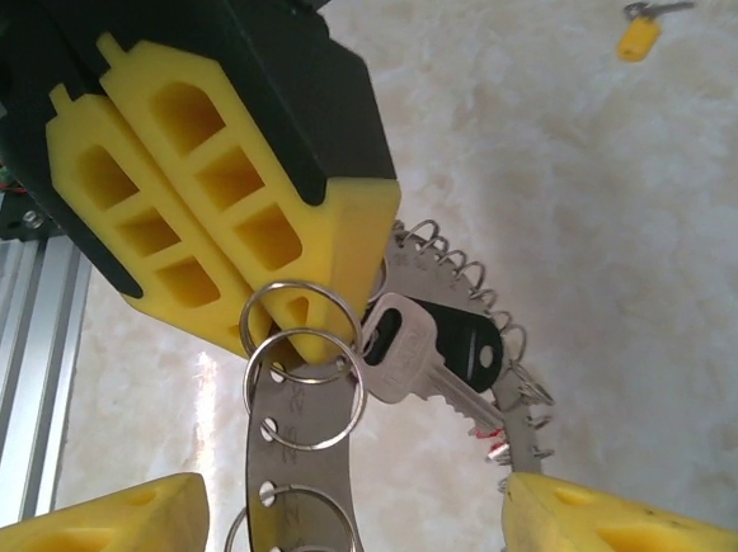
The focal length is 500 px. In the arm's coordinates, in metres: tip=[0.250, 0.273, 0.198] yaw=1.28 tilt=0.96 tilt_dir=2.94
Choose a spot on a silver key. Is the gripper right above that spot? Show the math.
Silver key: pixel (410, 368)
Where the gripper would land: (360, 502)
Error right in the picture ≈ 0.011 m
Error up in the picture ≈ 0.032 m
Picture right, in the arm's axes = (cos(yaw), sin(yaw)) = (cos(1.28), sin(1.28)) = (0.287, 0.958)
Picture up, in the arm's axes = (-sin(yaw), cos(yaw)) = (-0.958, 0.287)
Move = error right × picture right + error up × picture up = 0.011 × (0.287, 0.958) + 0.032 × (-0.958, 0.287) = (-0.027, 0.020) m
Target = tip + move = (0.250, 0.273) + (-0.027, 0.020) = (0.223, 0.293) m
Length of the move = √((-0.027)² + 0.020²) = 0.034 m
Lined up (within 0.02 m)? 0.034 ≥ 0.02, so no
